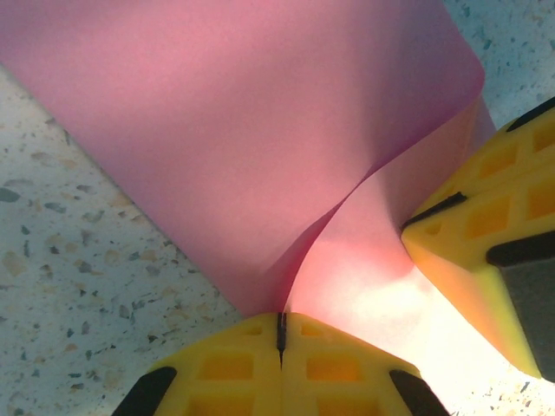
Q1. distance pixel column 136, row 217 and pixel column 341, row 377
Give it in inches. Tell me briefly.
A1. Best guess: 2.3 inches.

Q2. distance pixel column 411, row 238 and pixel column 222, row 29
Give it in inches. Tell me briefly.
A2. Best guess: 2.7 inches.

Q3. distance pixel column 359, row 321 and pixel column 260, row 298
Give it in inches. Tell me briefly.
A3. Best guess: 1.3 inches.

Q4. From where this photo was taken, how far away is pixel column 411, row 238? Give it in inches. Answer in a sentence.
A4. The depth is 3.5 inches.

